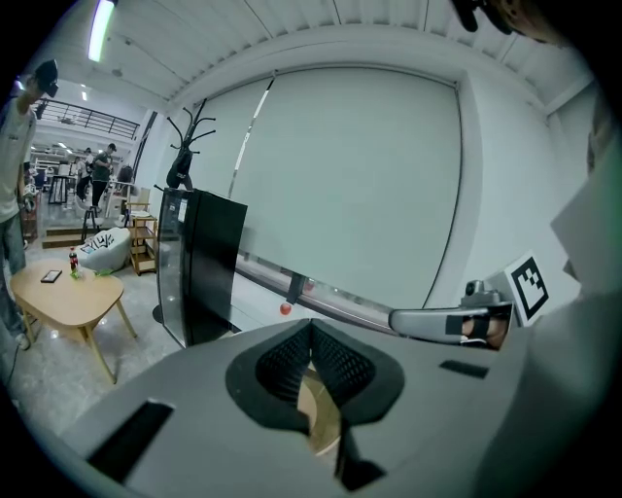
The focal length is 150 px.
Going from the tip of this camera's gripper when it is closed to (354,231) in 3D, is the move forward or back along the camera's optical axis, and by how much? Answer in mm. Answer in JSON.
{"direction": "forward", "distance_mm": 789}

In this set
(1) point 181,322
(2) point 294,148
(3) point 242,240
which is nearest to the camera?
(1) point 181,322

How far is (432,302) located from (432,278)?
0.15 m

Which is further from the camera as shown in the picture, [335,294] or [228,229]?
[335,294]

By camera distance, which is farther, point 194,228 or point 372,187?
point 372,187

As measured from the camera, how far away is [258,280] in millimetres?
1284

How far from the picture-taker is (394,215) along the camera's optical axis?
2.677 feet

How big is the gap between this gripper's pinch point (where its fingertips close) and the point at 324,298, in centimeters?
121.7

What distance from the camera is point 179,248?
594mm

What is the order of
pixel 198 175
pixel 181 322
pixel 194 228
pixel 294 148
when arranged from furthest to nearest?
pixel 198 175, pixel 294 148, pixel 181 322, pixel 194 228

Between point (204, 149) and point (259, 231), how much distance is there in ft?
4.50

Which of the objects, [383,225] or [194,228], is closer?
[194,228]

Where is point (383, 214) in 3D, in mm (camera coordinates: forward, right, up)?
(836, 450, 208)

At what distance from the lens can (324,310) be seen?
1097 mm

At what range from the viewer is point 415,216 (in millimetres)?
774

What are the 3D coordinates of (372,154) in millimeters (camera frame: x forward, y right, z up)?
(823, 410, 617)

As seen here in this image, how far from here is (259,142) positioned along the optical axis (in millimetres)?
1090

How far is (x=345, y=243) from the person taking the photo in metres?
0.92

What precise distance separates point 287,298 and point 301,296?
12.9cm

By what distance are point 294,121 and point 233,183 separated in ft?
2.50

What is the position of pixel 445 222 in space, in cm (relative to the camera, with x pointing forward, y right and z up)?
(71.4, 84.2, 16.2)

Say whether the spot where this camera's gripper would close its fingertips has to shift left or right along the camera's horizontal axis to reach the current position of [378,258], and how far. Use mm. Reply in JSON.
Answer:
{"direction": "right", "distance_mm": 417}

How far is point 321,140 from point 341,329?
3.877ft

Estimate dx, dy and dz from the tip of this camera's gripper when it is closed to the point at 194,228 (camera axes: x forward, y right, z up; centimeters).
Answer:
(48.9, -56.4, 15.1)

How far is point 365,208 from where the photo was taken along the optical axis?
0.87 m

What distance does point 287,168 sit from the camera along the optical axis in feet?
3.34

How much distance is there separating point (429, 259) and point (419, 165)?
59.7cm
